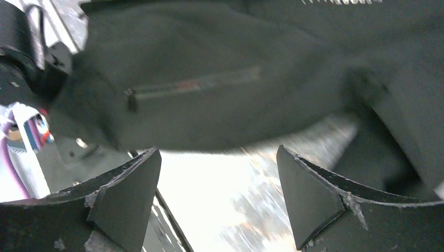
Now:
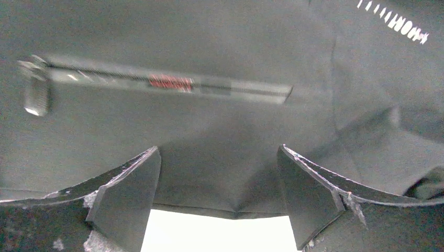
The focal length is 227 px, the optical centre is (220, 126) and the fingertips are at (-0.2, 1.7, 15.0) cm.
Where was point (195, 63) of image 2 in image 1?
[201, 70]
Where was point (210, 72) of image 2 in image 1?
[210, 73]
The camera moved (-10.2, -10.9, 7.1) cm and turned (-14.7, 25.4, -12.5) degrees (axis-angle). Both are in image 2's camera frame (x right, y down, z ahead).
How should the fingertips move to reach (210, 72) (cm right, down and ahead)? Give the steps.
Match in image 1: (210, 73)
Lens distortion: small
Without the rotation = (210, 73) rotated by (14.7, -25.4, 12.5) degrees = (116, -20)
Disparity in x = 116 − 210 = -94 px
Pixels from centre = 116 − 220 = -104 px
Depth = (focal length × move right − pixels from centre × move ahead) / disparity = (227 × (-10.2) − (-104) × 7.1) / (-94) = (-2315.4 − (-738.4)) / (-94) = -1577 / (-94) = 16.8 cm
Right of the camera = (x − centre x) × depth / focal length = (210 − 220) × 16.8 / 227 = -0.7 cm
Down from the camera = (y − centre y) × depth / focal length = (72 − 126) × 16.8 / 227 = -4.0 cm
Offset = (right, down, depth) − fingertips = (-0.7, -4.0, 16.8) − (-0.2, 1.7, 15.0) = (-0.5, -5.7, 1.8) cm
Would the fingertips close on that exact spot? no
